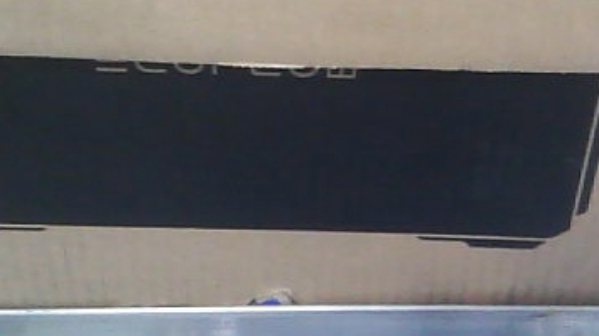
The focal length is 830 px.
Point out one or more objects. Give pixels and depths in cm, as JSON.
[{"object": "large brown cardboard box", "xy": [189, 5], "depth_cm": 24.0}]
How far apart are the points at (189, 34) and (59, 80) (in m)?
0.054
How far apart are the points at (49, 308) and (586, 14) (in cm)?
22.6
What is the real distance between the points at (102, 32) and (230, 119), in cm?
5.3
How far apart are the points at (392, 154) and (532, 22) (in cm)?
7.0
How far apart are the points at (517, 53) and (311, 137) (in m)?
0.076
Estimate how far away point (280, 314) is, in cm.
31.7
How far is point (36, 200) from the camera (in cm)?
29.4
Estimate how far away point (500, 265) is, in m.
0.309
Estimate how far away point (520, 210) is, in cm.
29.7
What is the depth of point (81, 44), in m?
0.246
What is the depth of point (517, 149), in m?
0.283
